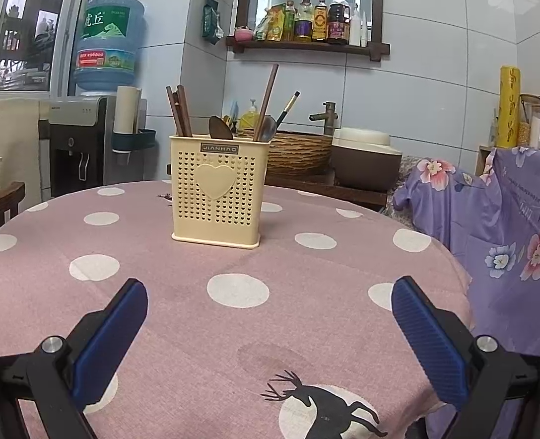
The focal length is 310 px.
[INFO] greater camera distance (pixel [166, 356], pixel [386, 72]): pixel [386, 72]
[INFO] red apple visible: NO
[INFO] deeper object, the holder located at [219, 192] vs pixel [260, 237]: pixel [260, 237]
